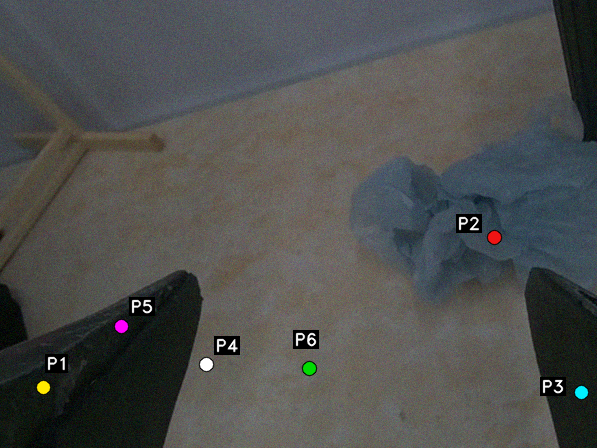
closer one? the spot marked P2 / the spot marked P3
The spot marked P3

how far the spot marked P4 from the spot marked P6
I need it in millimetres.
97 millimeters

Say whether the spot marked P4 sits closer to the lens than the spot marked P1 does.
Nope

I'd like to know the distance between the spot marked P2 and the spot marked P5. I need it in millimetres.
271 millimeters

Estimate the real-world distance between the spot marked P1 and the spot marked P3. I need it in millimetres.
97 millimeters

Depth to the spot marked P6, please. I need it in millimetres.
434 millimeters

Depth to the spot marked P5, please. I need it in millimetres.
110 millimeters

